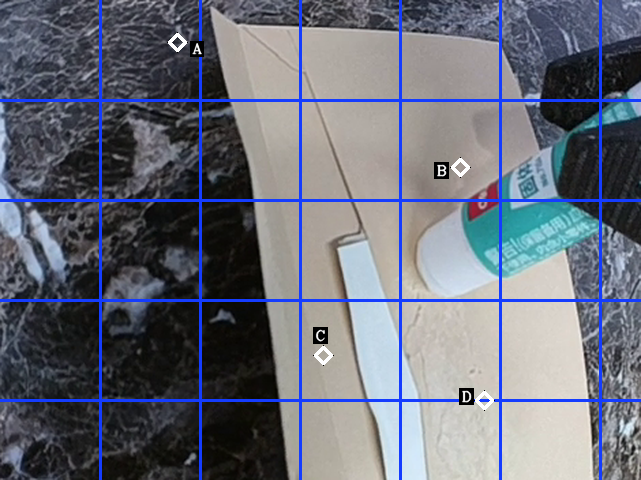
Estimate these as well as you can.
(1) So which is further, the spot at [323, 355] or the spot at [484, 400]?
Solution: The spot at [484, 400] is deeper.
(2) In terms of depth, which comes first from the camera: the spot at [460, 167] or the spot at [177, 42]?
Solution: That's the spot at [177, 42].
